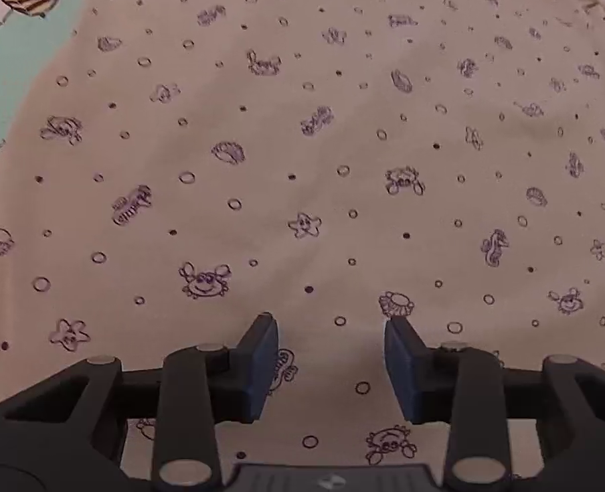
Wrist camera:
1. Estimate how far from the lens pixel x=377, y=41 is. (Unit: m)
Roughly 0.248 metres
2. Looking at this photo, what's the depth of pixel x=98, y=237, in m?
Roughly 0.169 metres
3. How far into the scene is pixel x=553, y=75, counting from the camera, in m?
Roughly 0.275 metres
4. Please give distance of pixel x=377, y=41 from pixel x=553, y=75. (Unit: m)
Roughly 0.123 metres
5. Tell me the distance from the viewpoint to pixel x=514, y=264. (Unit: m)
Roughly 0.200 metres
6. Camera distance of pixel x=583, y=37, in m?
Roughly 0.311 metres
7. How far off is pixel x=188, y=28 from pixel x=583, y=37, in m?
Roughly 0.288 metres
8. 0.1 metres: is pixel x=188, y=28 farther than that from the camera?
Yes
